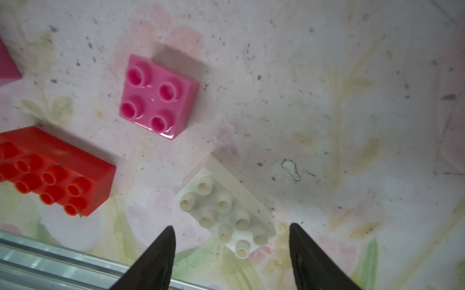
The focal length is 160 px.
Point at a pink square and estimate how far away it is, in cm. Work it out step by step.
Position in the image: (157, 96)
Endpoints: (142, 126), (168, 68)
Apparent size = √((168 − 142)² + (126 − 68)²) = 64 px
Real size ≈ 3.2 cm
Depth = focal length × real size ÷ apparent size = 160 × 3.2 ÷ 64 = 8.0 cm
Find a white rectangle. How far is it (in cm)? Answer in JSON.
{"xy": [226, 213], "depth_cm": 10.1}
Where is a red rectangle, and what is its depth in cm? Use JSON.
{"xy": [53, 173], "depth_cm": 9.9}
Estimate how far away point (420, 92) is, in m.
0.091
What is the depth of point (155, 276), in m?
0.073
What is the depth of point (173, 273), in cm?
15.4
